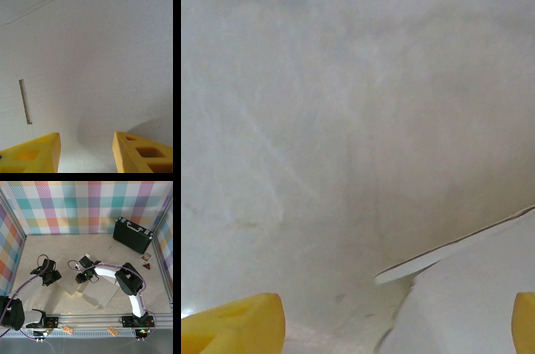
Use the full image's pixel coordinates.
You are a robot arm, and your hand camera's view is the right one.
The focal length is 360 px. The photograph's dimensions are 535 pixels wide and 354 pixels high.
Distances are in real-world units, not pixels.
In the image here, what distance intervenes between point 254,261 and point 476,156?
10.8 centimetres

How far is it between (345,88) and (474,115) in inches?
2.37

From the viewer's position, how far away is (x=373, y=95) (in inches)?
6.00

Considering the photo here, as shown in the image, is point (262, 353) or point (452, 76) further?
point (452, 76)

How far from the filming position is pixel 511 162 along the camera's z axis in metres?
0.164

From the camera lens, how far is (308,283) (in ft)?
0.517

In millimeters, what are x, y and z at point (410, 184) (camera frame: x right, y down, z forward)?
(24, 3, 159)

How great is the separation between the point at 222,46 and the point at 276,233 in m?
0.078

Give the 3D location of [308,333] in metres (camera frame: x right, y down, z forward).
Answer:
(-0.022, 0.070, 0.160)

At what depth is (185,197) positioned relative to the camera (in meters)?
0.147

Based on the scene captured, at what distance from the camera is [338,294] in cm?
16.0

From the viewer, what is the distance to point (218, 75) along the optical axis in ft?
0.473

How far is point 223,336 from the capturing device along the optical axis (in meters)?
0.071

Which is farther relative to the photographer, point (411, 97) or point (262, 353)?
point (411, 97)

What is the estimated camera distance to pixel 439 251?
16.4 centimetres

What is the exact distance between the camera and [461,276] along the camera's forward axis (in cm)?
16.7

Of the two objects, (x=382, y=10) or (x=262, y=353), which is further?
(x=382, y=10)

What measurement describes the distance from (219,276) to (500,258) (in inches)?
5.05

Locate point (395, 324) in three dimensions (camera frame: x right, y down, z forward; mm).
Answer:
(18, 69, 165)

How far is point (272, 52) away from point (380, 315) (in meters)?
0.124
